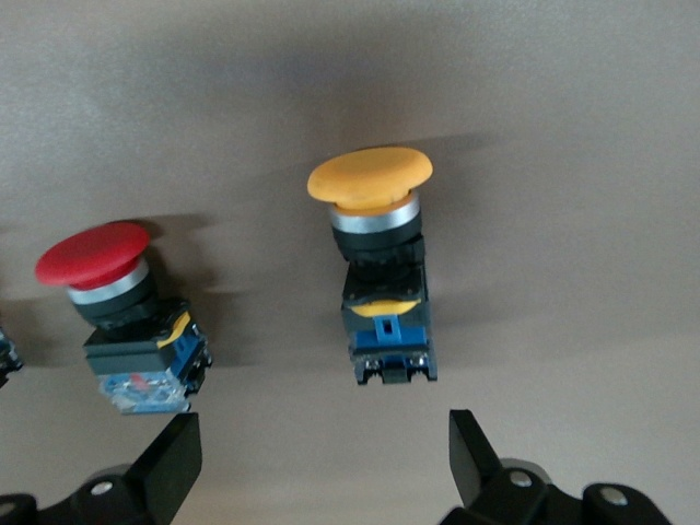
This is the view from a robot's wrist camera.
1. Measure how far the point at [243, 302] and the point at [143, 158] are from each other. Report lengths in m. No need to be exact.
0.07 m
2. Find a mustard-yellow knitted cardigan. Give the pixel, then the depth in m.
I don't see a mustard-yellow knitted cardigan.
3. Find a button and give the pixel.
[377, 275]
